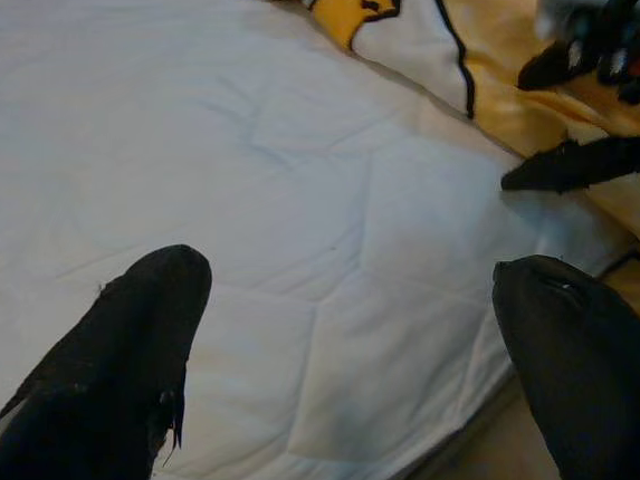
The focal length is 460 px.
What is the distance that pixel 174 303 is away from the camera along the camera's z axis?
0.270ft

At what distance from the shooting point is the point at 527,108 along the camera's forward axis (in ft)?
0.99

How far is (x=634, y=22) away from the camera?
0.20 metres

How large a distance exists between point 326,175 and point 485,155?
0.356 feet

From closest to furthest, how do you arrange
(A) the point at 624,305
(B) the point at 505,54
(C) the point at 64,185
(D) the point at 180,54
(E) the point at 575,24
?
(A) the point at 624,305 → (E) the point at 575,24 → (B) the point at 505,54 → (C) the point at 64,185 → (D) the point at 180,54

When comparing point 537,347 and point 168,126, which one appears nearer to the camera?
point 537,347

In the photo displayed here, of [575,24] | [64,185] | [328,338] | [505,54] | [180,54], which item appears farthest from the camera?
[180,54]

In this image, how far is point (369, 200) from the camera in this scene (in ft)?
0.98

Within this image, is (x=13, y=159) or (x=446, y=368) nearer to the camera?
(x=446, y=368)

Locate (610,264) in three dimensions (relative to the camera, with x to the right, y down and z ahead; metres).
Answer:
(0.216, 0.018, 0.346)

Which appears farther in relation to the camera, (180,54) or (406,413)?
(180,54)

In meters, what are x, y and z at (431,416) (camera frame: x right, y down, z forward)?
(0.069, 0.110, 0.288)

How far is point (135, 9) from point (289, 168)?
302mm

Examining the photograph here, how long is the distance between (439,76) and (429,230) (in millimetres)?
114

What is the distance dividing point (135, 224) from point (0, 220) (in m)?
0.12

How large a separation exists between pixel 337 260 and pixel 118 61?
0.31m

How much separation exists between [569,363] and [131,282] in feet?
0.24

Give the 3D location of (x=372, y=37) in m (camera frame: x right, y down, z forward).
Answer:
(0.040, -0.154, 0.348)

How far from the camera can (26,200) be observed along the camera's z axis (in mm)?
349

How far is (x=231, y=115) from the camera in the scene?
35.9cm

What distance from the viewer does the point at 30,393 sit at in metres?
0.06

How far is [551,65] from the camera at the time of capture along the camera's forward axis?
275mm

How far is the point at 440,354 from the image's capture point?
0.931 feet
